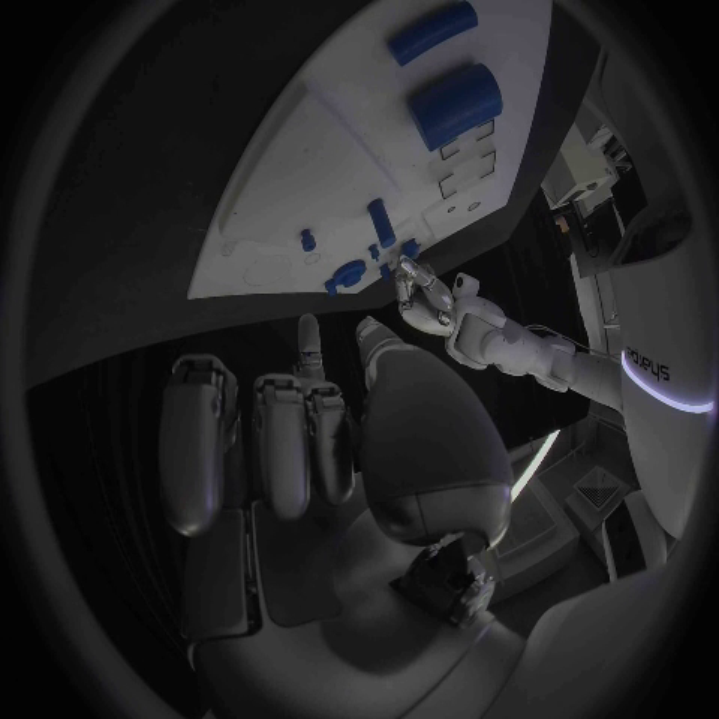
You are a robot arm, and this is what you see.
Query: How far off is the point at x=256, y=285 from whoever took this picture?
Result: ~253 millimeters
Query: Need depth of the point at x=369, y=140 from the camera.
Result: ~120 millimeters
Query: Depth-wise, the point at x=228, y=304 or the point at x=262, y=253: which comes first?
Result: the point at x=262, y=253
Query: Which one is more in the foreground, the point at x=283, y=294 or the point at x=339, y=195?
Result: the point at x=339, y=195
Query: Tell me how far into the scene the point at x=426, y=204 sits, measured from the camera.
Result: ~234 millimeters
